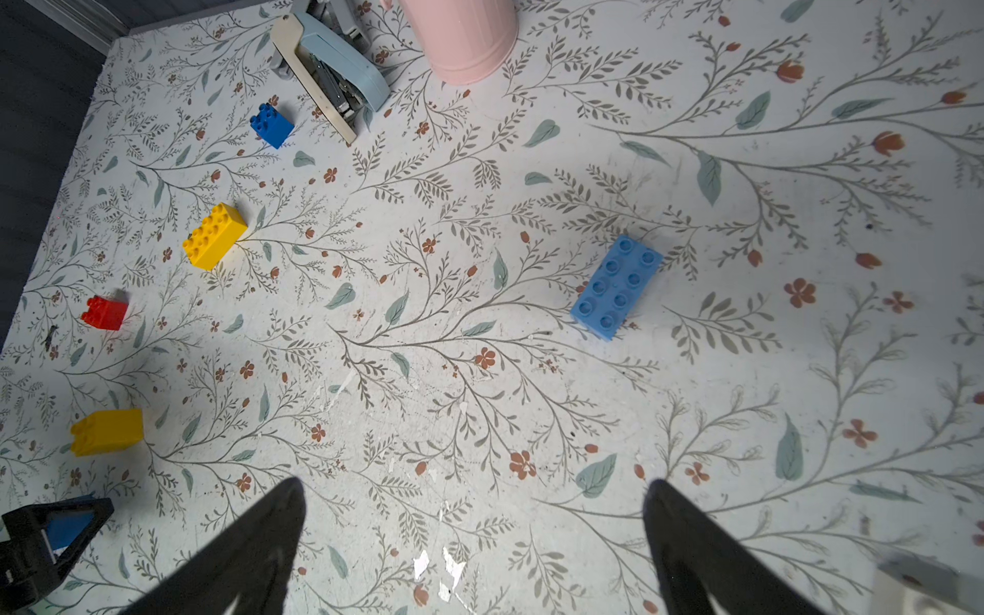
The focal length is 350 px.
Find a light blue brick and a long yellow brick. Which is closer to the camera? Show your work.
Light blue brick: pixel (618, 287), depth ~ 23.5 cm
Long yellow brick: pixel (214, 236), depth ~ 36.4 cm
Comparison: 23.5 < 36.4
Closer: light blue brick
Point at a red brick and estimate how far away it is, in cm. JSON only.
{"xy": [104, 313], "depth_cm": 39.3}
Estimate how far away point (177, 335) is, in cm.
37.8
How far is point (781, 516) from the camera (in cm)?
20.1
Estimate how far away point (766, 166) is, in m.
0.240
